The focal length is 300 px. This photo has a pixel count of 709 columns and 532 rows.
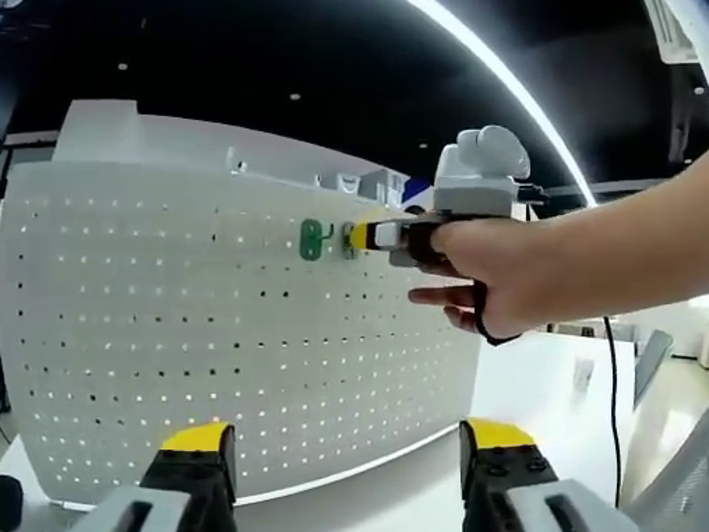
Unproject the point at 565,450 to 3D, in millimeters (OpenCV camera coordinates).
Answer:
(378, 312, 341)

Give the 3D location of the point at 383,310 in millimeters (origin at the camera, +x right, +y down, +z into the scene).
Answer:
(37, 57, 373)

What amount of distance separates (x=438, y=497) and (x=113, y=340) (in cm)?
41.2

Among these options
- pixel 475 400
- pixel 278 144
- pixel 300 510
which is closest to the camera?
pixel 300 510

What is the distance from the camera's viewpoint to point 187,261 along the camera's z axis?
238 millimetres

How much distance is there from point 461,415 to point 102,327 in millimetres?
589

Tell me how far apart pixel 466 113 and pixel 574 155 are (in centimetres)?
160.5

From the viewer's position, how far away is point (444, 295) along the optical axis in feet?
0.835

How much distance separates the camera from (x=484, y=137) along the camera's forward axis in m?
0.190

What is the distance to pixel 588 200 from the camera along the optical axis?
367.3cm

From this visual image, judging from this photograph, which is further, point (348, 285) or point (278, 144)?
point (278, 144)

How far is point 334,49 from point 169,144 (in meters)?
1.687

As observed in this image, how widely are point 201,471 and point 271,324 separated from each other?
0.224 meters

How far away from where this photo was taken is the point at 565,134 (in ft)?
8.450

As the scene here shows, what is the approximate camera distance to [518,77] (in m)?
1.686

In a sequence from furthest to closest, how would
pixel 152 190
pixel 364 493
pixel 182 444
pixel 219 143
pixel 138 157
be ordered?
pixel 219 143 → pixel 138 157 → pixel 364 493 → pixel 152 190 → pixel 182 444

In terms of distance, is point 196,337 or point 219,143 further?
point 219,143

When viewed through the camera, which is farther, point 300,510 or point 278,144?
point 278,144

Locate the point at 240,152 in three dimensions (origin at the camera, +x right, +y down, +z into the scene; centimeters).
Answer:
(-111.2, -113.8, 262.8)

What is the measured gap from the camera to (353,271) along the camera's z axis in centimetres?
34.7

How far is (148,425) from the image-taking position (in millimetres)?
202

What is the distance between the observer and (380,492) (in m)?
0.300

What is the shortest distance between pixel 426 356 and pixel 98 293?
16.83 inches
